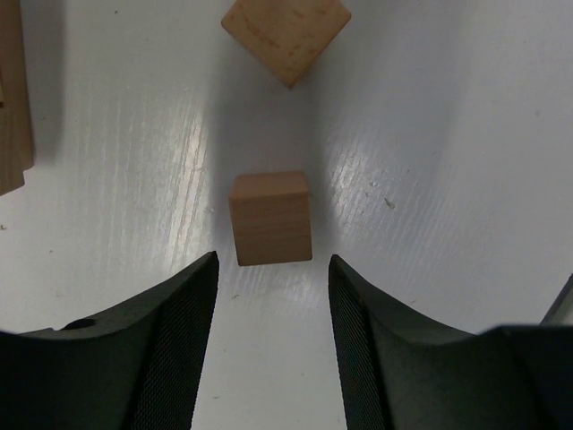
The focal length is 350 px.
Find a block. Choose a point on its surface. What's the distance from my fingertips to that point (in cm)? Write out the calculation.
Where the fingertips would meet: at (271, 259), depth ≈ 14.9 cm
Block: at (269, 203), depth ≈ 12.9 cm
Ahead = object depth - fingertip depth = 12.9 - 14.9 = -2.0 cm
Right of the fingertips ≈ 0.0 cm
Down from the fingertips ≈ -2.3 cm
Distance = √(ahead² + right² + down²) = √((-2.0)² + 0.0² + (-2.3)²) = 3.0 cm
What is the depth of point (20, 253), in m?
0.166
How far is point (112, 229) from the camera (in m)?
0.163
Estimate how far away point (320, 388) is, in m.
0.205
